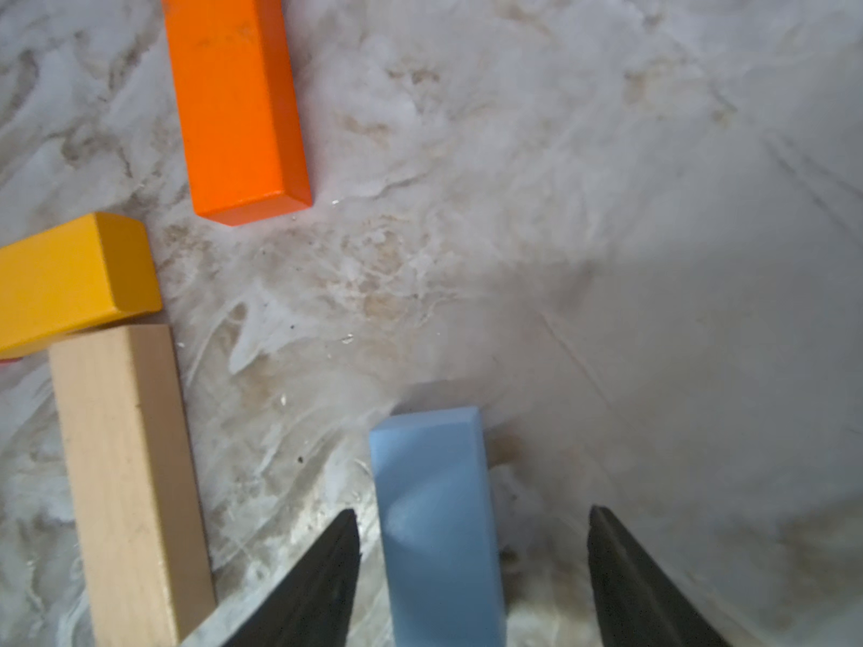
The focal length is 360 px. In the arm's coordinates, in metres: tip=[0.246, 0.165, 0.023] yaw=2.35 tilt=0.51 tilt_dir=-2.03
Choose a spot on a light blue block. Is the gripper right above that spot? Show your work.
Light blue block: pixel (432, 493)
Going straight down, the gripper lands at: (477, 528)
Gap right in the picture ≈ -0.011 m
Gap up in the picture ≈ 0.011 m
Picture right, in the arm's axes = (cos(yaw), sin(yaw)) = (cos(2.35), sin(2.35)) = (-0.703, 0.711)
Picture up, in the arm's axes = (-sin(yaw), cos(yaw)) = (-0.711, -0.703)
Move = gap right × picture right + gap up × picture up = -0.011 × (-0.703, 0.711) + 0.011 × (-0.711, -0.703) = (0.000, -0.016) m
Target = tip + move = (0.246, 0.165) + (0.000, -0.016) = (0.246, 0.149) m
Length of the move = √(0.000² + (-0.016)²) = 0.016 m
Lined up (within 0.02 m)? 0.016 < 0.02, so yes
